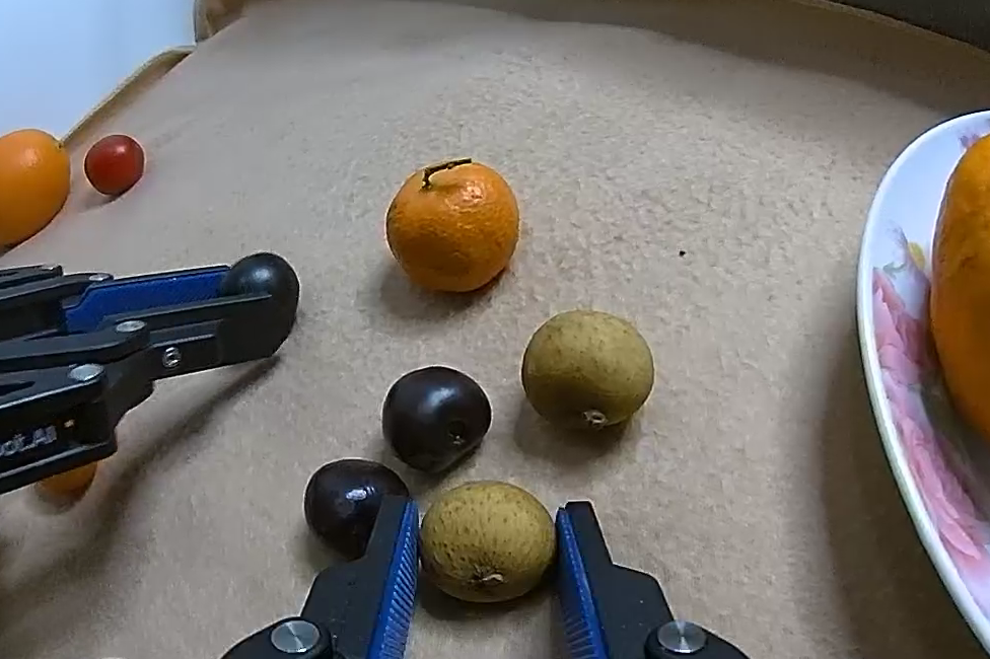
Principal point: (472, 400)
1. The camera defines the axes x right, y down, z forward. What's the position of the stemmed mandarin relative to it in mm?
(-6, -34, 157)
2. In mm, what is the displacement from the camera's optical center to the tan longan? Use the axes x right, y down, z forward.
(2, 33, 112)
